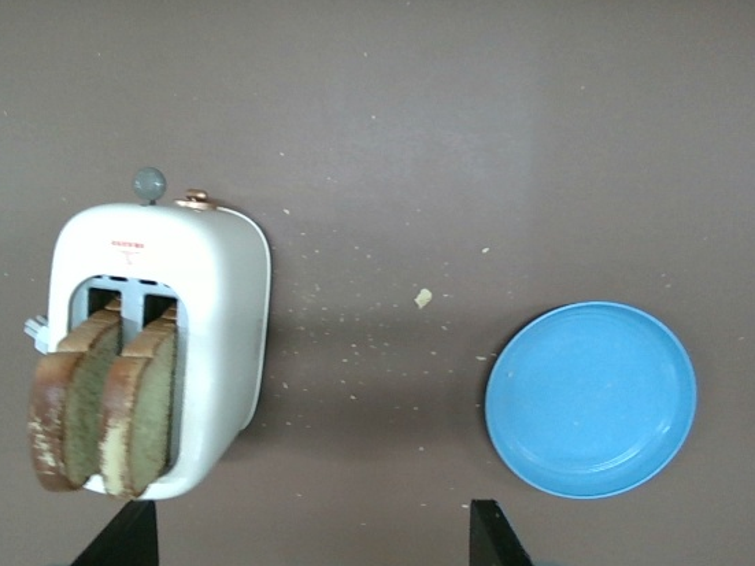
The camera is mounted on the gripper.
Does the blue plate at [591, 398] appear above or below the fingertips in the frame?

Above

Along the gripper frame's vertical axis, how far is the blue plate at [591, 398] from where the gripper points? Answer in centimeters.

6 centimeters down

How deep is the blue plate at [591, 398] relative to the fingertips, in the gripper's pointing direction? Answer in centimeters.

Around 36 centimeters

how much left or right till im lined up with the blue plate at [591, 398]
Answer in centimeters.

25 centimeters to the right

